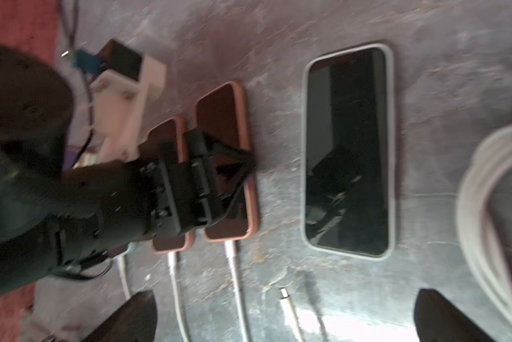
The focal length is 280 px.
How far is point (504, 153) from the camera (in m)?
0.162
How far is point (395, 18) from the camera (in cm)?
21.8
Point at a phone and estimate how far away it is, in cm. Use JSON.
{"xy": [348, 81], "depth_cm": 22.8}
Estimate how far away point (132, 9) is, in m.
0.467
